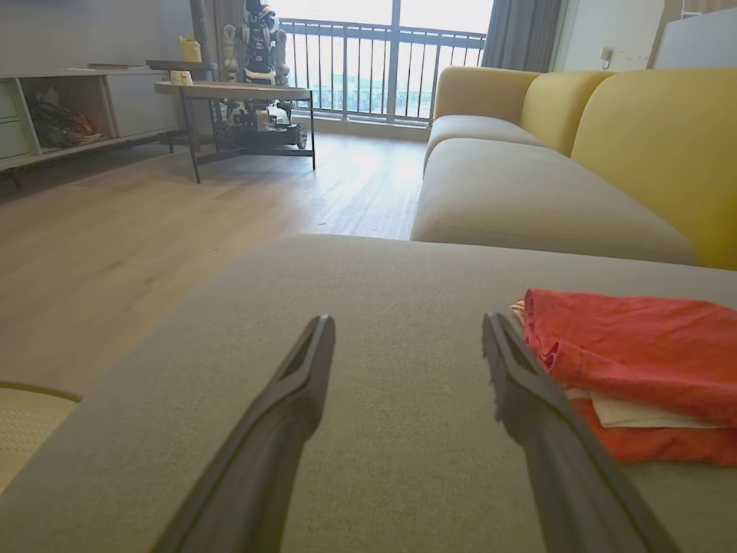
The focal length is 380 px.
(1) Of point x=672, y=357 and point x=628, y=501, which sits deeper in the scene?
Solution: point x=672, y=357
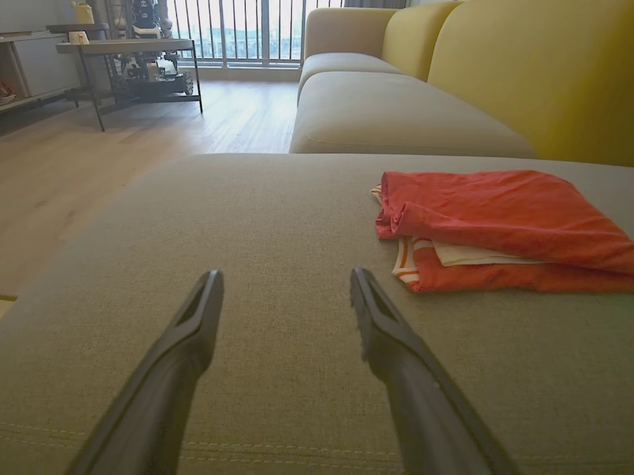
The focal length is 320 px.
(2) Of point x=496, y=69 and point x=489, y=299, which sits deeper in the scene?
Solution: point x=496, y=69
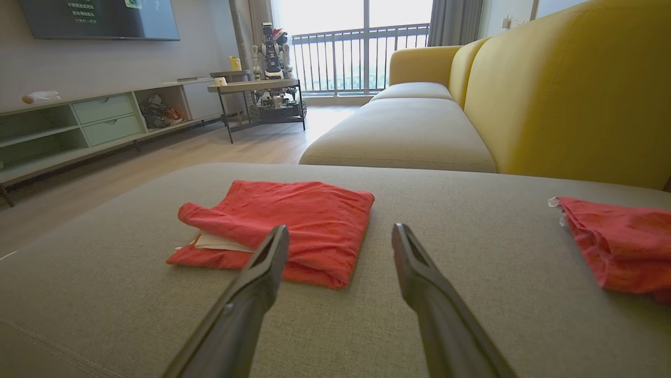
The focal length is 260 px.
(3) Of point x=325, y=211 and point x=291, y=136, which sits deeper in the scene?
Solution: point x=291, y=136
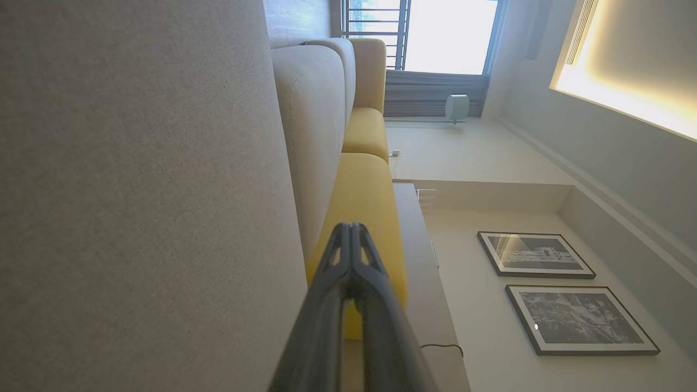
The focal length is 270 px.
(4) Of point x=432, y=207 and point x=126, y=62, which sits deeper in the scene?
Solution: point x=432, y=207
